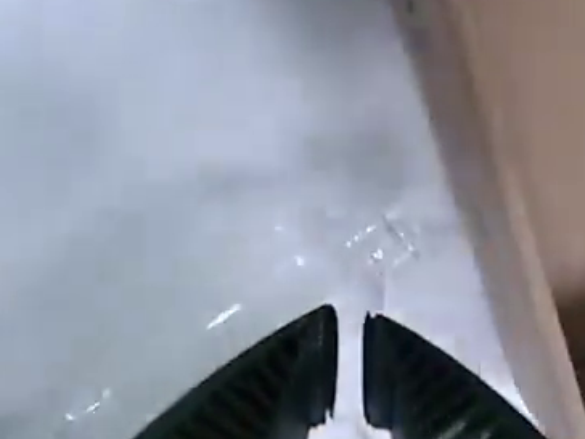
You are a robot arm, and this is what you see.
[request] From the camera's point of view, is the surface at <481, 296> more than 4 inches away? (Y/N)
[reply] Y
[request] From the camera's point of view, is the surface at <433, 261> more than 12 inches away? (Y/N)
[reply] N
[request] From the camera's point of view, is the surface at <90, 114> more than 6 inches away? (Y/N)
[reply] Y
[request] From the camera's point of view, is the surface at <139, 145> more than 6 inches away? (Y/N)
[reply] Y
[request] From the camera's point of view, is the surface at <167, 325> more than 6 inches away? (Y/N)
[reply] Y
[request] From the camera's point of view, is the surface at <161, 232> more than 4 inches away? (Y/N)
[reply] Y
